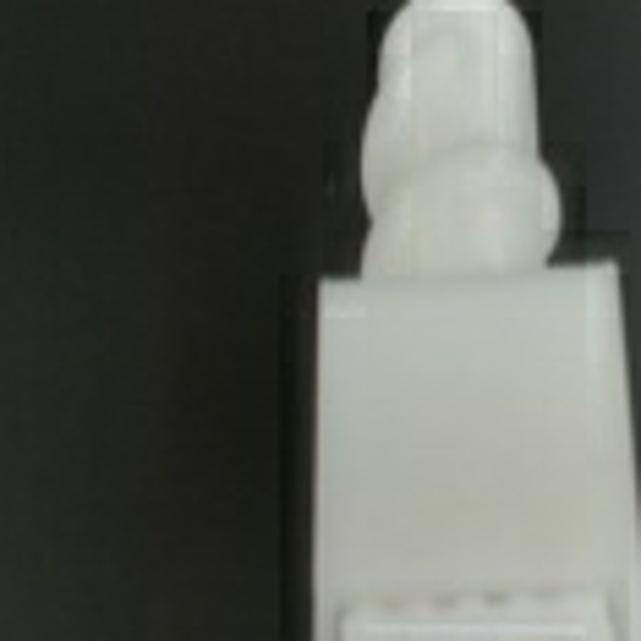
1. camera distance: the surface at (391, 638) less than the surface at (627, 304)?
yes
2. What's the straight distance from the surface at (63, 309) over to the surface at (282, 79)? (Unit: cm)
4.8 centimeters
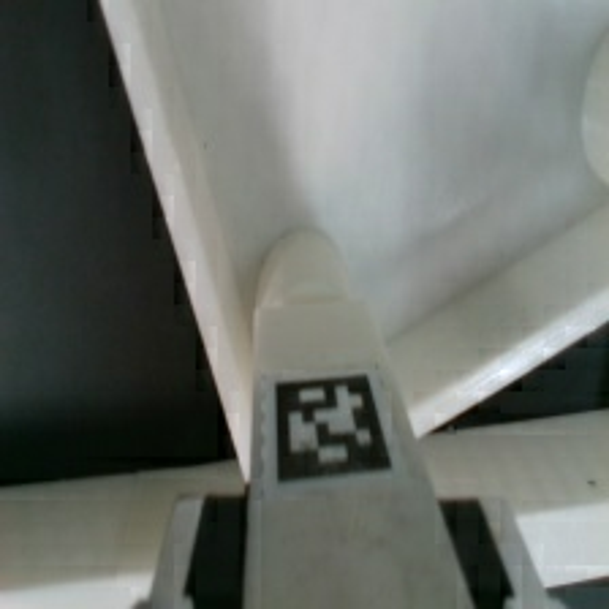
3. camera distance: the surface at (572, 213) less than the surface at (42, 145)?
no
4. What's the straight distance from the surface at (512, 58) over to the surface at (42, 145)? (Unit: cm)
14.4 centimeters
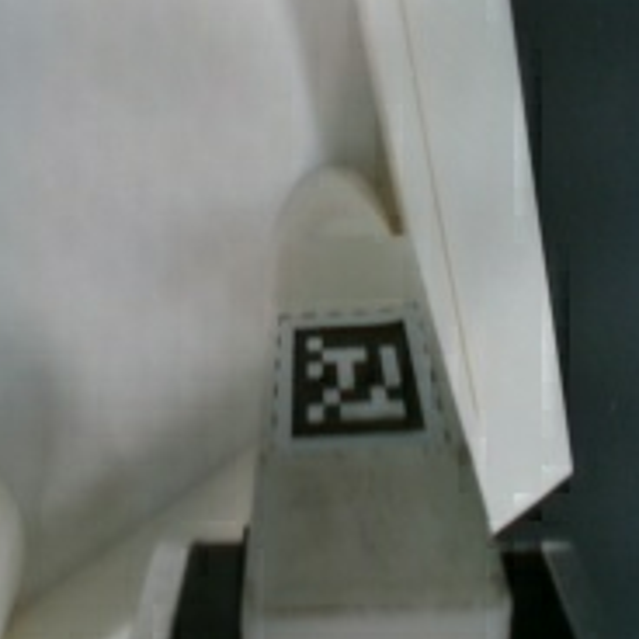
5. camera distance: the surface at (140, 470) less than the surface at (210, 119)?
no
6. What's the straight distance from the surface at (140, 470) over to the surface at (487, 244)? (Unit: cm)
10.5 centimeters
